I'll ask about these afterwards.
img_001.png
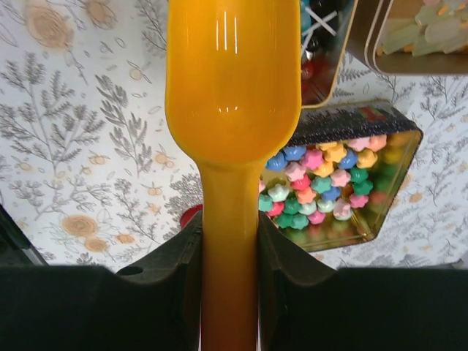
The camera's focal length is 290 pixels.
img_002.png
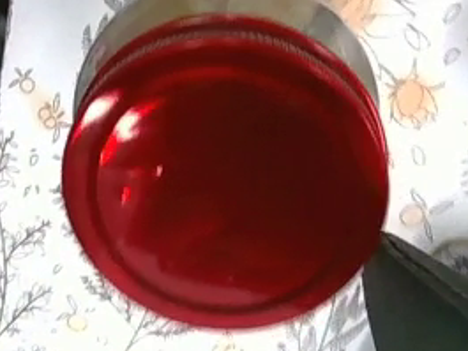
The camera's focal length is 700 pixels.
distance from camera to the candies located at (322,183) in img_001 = 32.7 centimeters
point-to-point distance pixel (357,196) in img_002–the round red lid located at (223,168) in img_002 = 2.5 centimeters
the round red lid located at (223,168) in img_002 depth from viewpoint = 12.4 centimeters
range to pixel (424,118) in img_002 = 26.4 centimeters
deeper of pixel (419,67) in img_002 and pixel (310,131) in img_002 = pixel (419,67) in img_002
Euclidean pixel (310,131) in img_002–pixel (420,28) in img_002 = 14.6 centimeters
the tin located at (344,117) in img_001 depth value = 26.5 centimeters
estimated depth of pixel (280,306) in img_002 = 13.5 centimeters
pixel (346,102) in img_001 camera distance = 28.4 centimeters
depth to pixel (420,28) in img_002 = 25.1 centimeters
